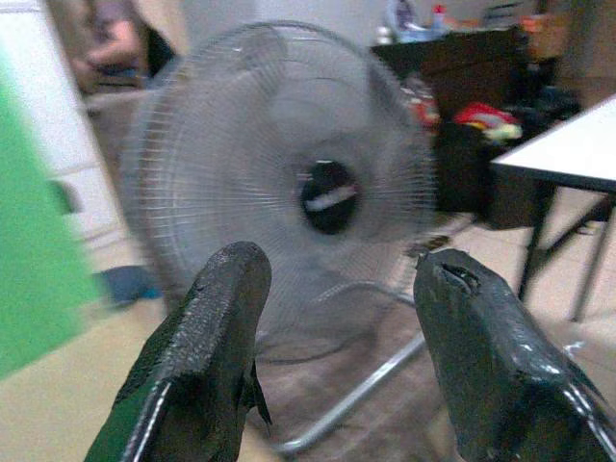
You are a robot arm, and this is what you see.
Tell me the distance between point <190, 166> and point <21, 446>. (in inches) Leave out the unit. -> 10.8
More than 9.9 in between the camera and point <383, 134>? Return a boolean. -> true
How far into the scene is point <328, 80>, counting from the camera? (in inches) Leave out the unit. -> 18.6
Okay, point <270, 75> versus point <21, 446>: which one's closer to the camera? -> point <21, 446>
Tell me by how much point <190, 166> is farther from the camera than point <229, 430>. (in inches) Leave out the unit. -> 13.7
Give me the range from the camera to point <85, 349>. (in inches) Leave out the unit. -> 14.4
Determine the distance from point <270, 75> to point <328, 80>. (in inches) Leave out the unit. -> 2.8
